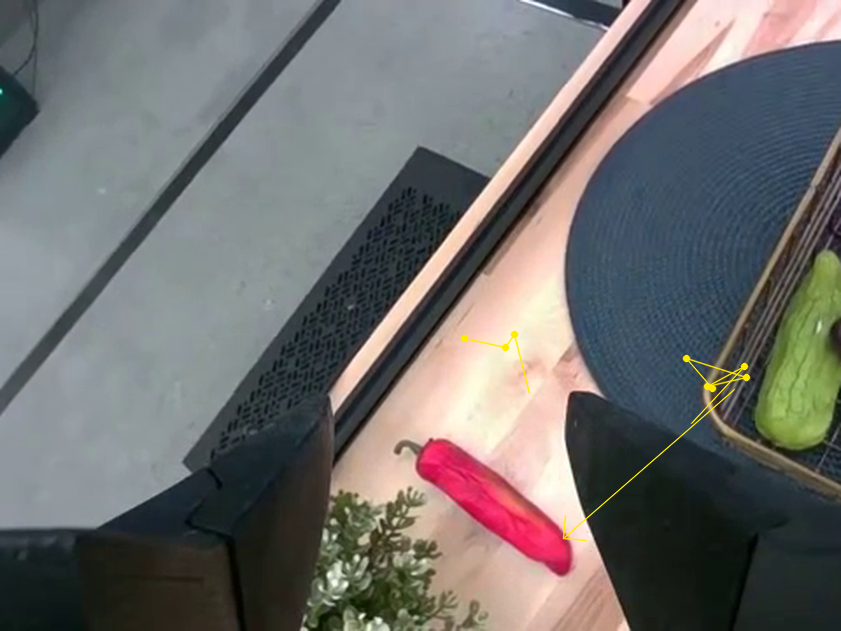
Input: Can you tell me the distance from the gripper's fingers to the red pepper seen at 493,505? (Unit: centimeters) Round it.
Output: 30 cm away.
